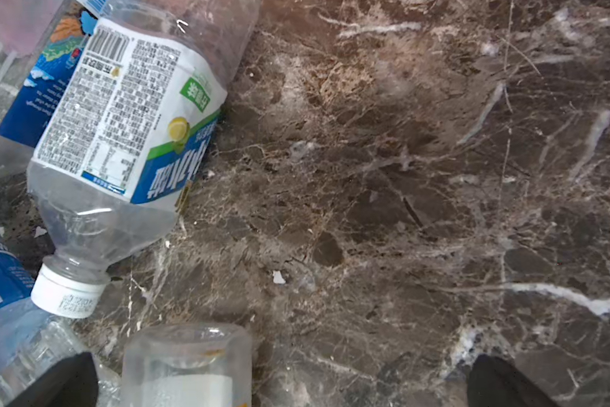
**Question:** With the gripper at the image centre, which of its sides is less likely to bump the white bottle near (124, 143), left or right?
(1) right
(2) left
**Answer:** (1) right

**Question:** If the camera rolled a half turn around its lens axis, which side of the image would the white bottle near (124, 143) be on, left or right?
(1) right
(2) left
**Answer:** (1) right

